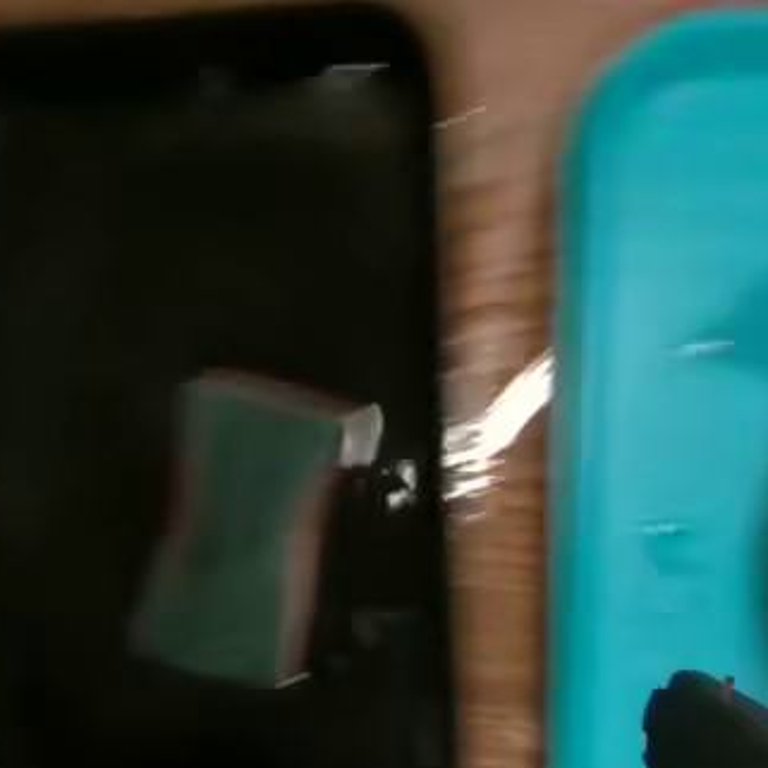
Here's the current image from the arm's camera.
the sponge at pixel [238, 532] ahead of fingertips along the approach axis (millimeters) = 147
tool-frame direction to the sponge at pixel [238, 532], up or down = down
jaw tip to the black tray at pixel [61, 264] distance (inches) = 8.7
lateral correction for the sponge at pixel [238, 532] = left
